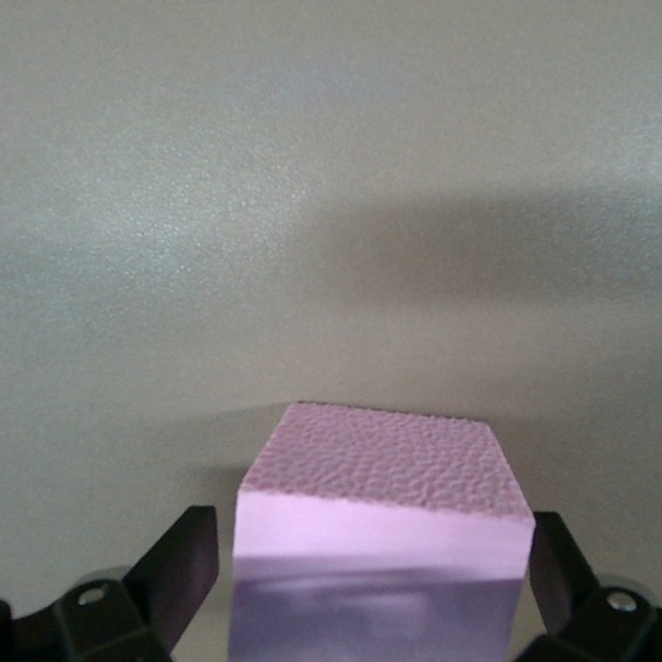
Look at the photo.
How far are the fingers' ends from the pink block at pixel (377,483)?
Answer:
2.3 inches.
